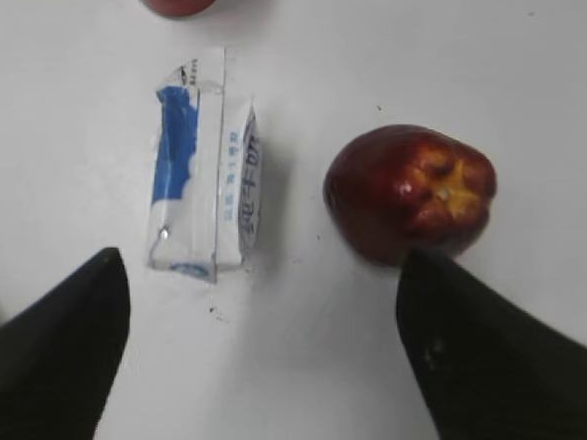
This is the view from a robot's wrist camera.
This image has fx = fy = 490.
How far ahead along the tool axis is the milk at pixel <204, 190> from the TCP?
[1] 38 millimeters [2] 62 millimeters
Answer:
1
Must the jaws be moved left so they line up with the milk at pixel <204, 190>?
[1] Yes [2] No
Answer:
1
